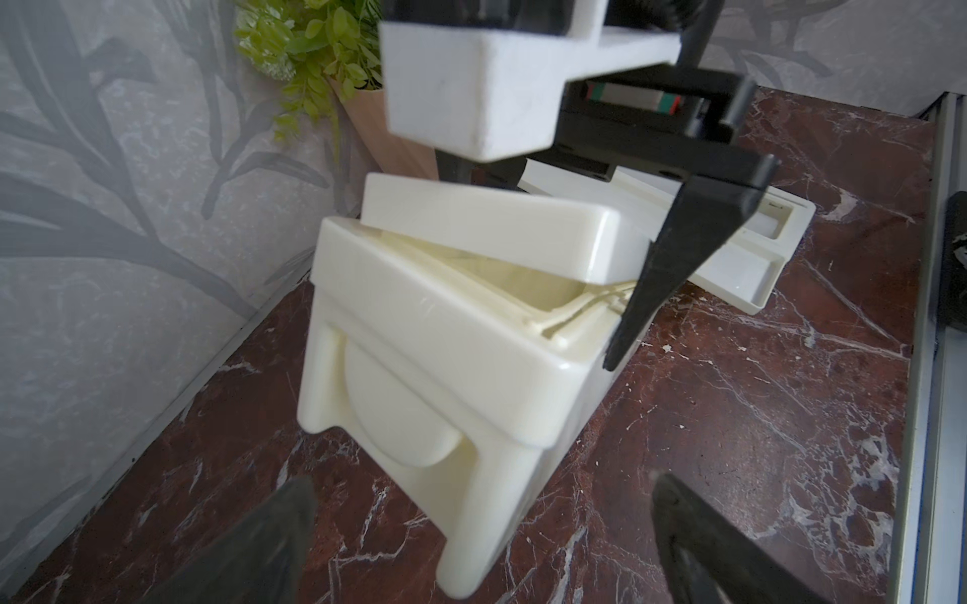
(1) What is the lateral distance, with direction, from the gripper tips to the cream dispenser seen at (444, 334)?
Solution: left 9 millimetres
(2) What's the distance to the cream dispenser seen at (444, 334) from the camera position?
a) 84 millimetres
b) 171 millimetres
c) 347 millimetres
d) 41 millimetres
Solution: a
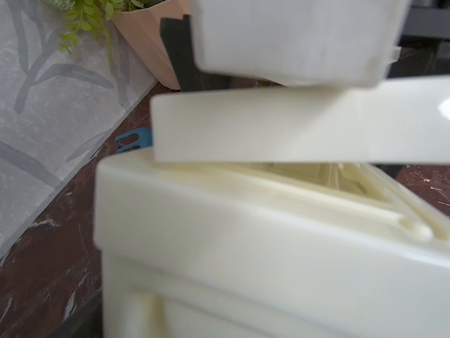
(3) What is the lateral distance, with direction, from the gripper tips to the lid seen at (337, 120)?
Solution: right 19 millimetres
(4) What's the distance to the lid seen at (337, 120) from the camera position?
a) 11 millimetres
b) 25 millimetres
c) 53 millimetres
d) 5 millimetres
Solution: c
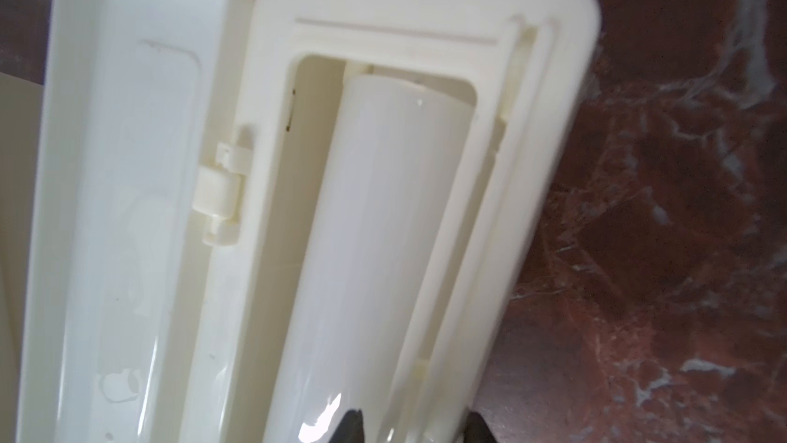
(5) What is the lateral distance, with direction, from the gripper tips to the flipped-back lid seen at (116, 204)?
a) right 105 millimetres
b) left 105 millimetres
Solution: b
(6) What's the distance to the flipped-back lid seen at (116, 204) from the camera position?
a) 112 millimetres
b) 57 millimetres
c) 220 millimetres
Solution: a
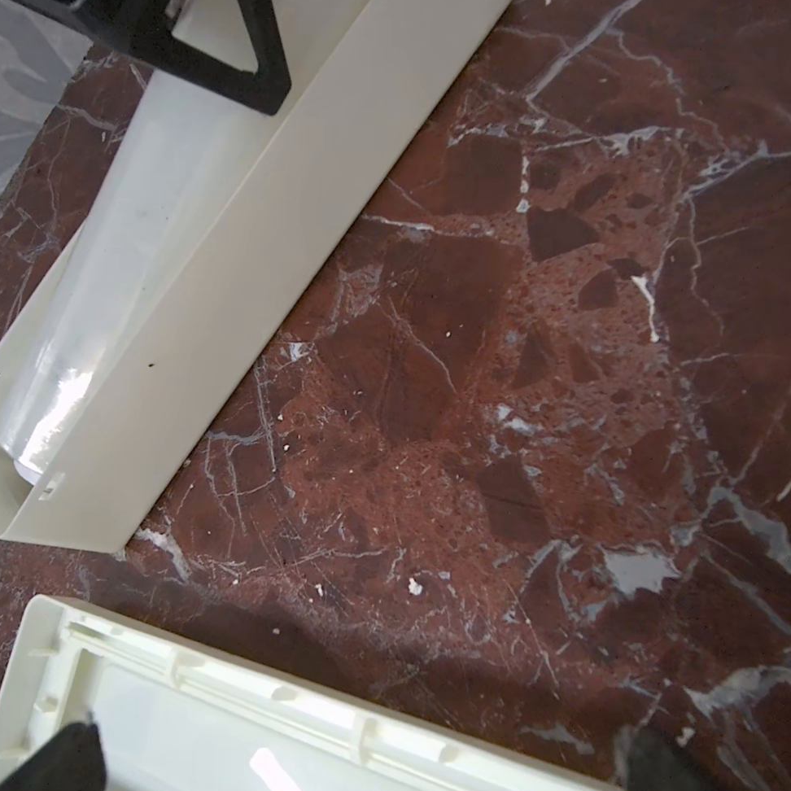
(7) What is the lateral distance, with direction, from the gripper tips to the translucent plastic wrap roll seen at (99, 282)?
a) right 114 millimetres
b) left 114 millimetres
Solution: b
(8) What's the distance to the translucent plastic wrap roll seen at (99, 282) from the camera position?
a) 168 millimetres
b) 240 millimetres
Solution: b
